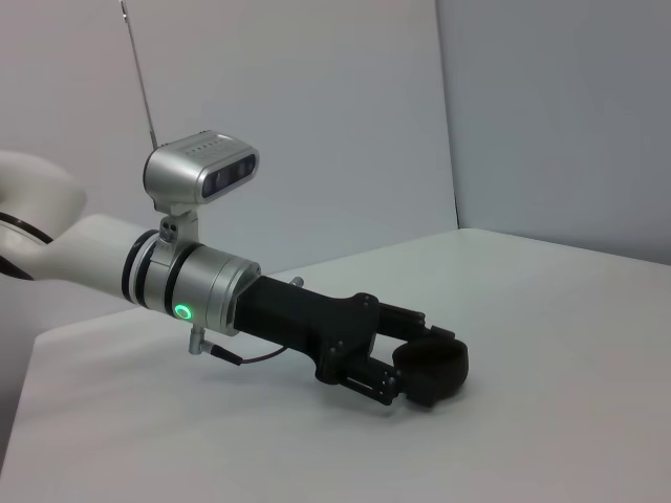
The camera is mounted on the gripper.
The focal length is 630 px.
(1) Estimate how far the teacup at (440, 362) lies from the surface at (181, 294) in the physical scene. (Unit: millimeters)
Solution: 182 mm.
(2) Estimate how far the surface at (645, 222) lies from the surface at (373, 372) in the physical scene. (Unit: millimeters)
Solution: 400 mm.
(3) Estimate how far the surface at (114, 456) lies from the surface at (146, 453) in the physical scene. (Unit: millimeters)
Solution: 22 mm.
(4) Estimate how far the surface at (621, 357) lies from the surface at (196, 16) in the physical scene. (Unit: millimeters)
Solution: 581 mm.
(5) How do the surface at (621, 357) and the surface at (196, 16) compare, which is closer to the camera?
Solution: The surface at (621, 357).
(6) Depth of the surface at (373, 372) from the viewer? (Unit: millimeters)
Solution: 408 mm.
(7) How far back from the lens is the surface at (114, 456)? (Unit: millimeters)
Solution: 419 mm.
